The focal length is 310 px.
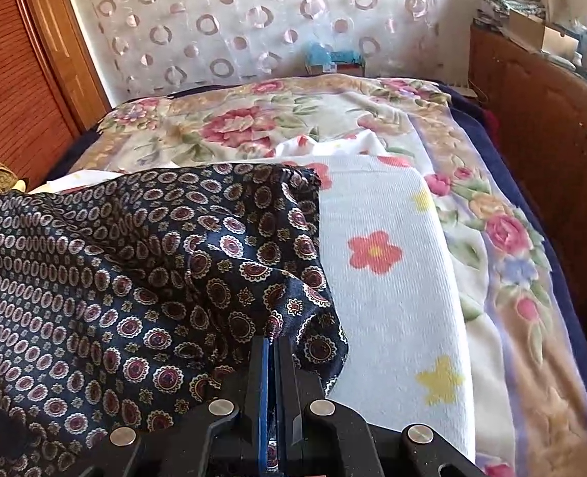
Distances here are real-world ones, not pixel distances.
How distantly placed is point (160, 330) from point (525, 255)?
26.30 inches

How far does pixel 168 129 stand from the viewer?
1.011 m

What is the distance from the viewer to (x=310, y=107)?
3.262ft

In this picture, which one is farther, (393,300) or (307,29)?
(307,29)

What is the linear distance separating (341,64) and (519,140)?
956 millimetres

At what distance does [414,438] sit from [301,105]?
3.510ft

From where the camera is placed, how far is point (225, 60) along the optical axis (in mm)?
1648

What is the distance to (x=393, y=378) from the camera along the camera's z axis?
170 millimetres

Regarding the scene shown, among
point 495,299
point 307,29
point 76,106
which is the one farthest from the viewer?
point 307,29

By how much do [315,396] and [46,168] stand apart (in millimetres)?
1263

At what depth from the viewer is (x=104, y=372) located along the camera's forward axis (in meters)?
0.142

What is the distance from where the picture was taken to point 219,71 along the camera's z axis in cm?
170.1

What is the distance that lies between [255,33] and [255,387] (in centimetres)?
189.3

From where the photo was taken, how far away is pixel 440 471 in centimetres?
5.1

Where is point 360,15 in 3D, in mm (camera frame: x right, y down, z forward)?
(385, -1220, 1398)

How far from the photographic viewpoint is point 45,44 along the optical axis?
2.526 feet

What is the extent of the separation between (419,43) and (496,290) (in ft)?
5.150

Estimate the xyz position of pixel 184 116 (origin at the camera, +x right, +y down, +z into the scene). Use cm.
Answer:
(-39.5, -46.5, 108.0)

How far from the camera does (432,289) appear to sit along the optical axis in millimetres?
211

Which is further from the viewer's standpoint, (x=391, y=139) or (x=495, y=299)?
(x=391, y=139)

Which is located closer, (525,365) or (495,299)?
(525,365)

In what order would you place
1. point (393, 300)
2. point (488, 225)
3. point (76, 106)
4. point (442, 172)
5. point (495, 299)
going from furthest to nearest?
1. point (76, 106)
2. point (442, 172)
3. point (488, 225)
4. point (495, 299)
5. point (393, 300)

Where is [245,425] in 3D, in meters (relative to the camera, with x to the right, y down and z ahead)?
(-0.012, 0.047, 0.070)
